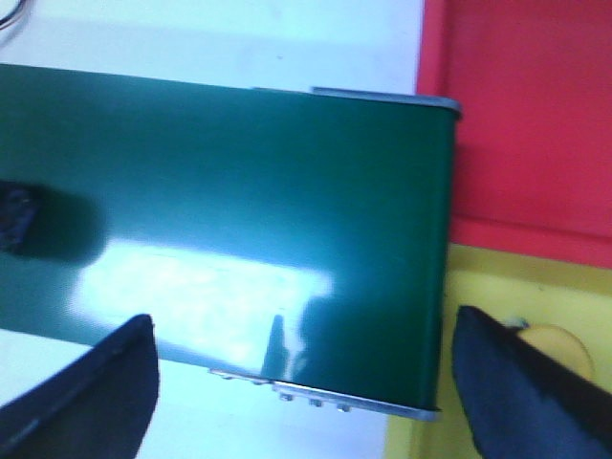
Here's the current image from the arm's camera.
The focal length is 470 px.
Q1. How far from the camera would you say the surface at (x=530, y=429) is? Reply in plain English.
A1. About 8.2 cm.

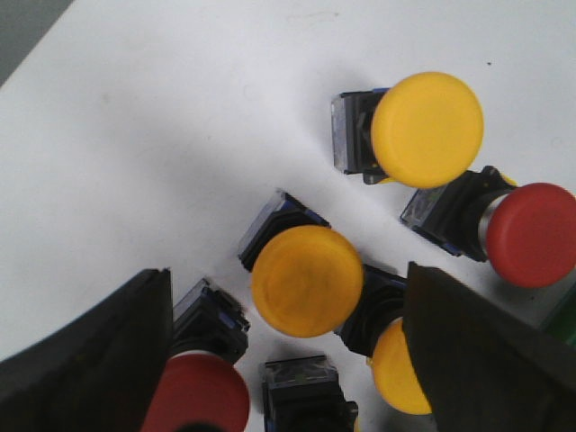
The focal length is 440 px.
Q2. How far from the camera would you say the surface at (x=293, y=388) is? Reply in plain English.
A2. About 20.2 cm.

